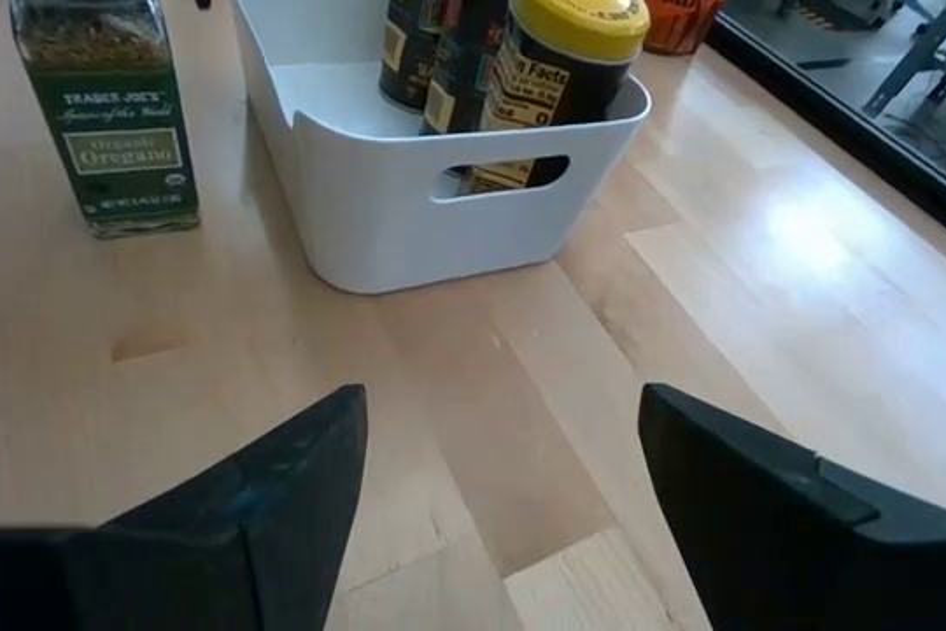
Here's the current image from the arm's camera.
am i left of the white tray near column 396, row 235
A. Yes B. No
B. No

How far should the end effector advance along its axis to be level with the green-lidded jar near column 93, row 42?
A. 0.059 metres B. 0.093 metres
B. 0.093 metres

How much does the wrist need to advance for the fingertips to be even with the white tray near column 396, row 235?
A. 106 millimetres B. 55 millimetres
A. 106 millimetres

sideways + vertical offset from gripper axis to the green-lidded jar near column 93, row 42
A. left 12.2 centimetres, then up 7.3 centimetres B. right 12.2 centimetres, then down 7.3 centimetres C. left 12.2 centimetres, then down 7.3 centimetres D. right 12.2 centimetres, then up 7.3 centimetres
A. left 12.2 centimetres, then up 7.3 centimetres

